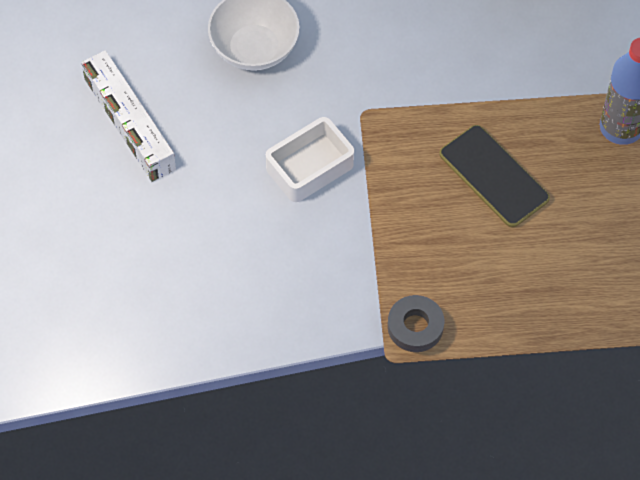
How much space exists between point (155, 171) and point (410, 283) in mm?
363

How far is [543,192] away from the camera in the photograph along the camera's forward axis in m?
2.548

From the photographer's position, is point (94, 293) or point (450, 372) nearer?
point (94, 293)

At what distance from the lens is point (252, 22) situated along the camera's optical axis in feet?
8.778

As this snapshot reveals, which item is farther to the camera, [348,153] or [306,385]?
[306,385]

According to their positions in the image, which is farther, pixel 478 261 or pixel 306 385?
pixel 306 385

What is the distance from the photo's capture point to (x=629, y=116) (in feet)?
8.302

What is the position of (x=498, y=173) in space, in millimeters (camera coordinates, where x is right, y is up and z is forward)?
(233, 87, 2562)

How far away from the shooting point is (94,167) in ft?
8.448

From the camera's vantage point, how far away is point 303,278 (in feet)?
8.198

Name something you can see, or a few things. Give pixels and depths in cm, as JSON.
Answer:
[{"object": "tray", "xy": [309, 159], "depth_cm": 257.8}]

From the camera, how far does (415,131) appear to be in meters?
2.601

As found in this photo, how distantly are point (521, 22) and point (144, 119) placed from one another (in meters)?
0.539

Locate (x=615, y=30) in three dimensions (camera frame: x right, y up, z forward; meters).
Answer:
(0.404, 0.286, 2.680)

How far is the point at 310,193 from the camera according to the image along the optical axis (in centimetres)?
255.3

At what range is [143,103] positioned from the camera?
262.2 centimetres

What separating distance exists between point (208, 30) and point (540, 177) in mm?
483

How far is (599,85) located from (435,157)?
25.1cm
